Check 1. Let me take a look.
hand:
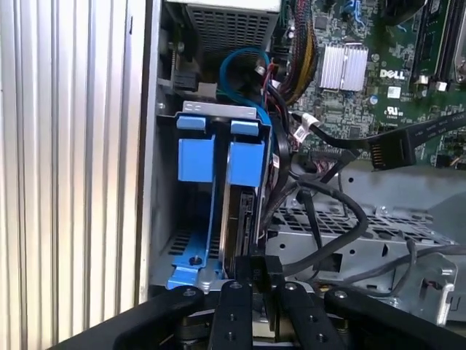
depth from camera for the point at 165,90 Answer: roughly 17.8 cm
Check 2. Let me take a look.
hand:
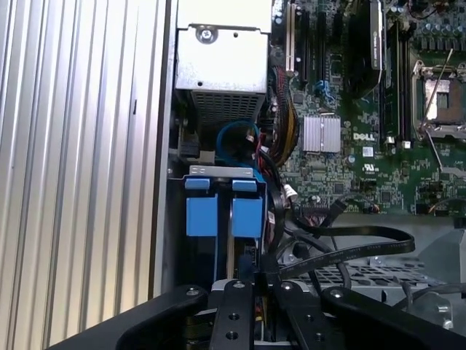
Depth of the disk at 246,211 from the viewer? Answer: roughly 19.7 cm
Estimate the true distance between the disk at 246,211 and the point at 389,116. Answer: roughly 23.7 cm
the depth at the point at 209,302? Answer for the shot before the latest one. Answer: roughly 11.2 cm
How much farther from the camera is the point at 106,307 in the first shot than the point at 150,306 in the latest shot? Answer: 26.4 cm
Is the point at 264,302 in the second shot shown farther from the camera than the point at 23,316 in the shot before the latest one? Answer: no
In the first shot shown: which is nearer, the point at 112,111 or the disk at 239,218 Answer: the disk at 239,218
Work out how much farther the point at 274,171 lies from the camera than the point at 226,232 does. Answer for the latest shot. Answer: roughly 5.1 cm
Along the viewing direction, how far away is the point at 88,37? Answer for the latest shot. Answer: roughly 36.4 cm
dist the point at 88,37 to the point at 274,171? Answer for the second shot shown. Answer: roughly 30.1 cm
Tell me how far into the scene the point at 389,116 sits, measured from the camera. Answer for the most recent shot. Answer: roughly 33.1 cm
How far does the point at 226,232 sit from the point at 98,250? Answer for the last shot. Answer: roughly 21.0 cm
